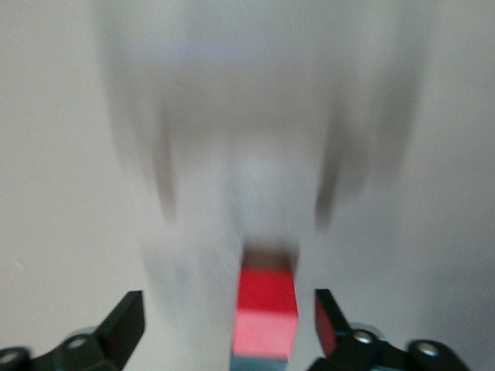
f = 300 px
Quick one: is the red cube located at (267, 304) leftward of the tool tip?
no
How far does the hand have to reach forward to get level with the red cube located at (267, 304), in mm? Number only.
9
